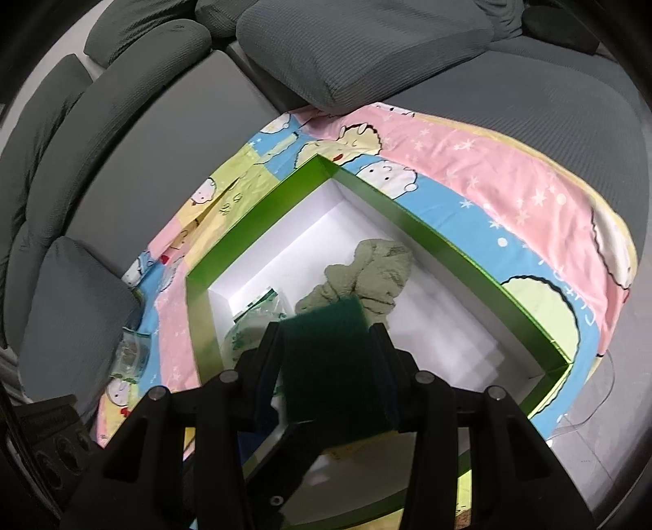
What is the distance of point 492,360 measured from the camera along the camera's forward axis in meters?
0.137

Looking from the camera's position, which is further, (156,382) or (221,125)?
(221,125)

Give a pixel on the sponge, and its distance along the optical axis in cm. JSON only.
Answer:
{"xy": [330, 367], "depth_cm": 13.6}

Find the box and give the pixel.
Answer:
[448, 241]

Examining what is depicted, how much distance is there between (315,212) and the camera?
277 millimetres

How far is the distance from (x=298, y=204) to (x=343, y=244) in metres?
0.065

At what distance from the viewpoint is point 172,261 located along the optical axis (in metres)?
0.523

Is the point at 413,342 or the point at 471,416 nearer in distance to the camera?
the point at 471,416

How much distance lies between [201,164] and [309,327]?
520 millimetres

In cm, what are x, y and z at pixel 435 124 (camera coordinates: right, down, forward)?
(15.6, -20.5, 29.7)

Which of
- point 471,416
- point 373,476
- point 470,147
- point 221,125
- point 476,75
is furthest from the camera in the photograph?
point 221,125

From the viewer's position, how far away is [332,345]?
144 millimetres

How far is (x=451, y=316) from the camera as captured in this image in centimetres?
16.8

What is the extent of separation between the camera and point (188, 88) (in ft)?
1.315

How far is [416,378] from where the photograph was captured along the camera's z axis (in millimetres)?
78

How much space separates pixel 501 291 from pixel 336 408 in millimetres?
104

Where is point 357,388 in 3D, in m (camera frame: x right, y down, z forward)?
(0.016, 0.066, 0.123)

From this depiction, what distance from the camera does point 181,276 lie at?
0.421 metres

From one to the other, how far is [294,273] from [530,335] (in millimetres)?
223
